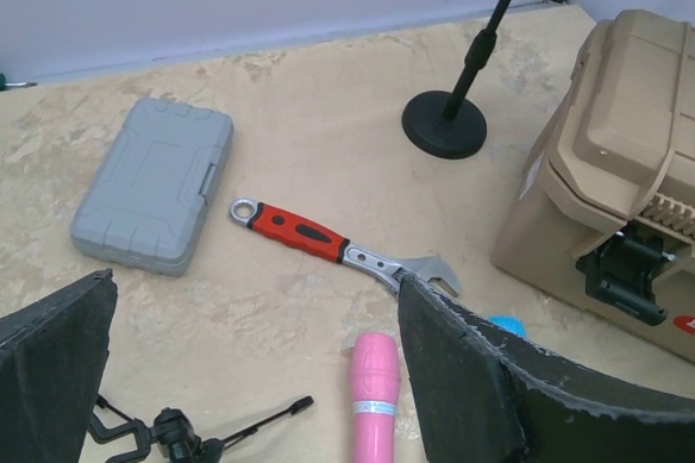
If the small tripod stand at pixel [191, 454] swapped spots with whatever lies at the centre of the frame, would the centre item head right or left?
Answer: left
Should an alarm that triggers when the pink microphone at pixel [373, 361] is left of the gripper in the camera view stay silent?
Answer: yes
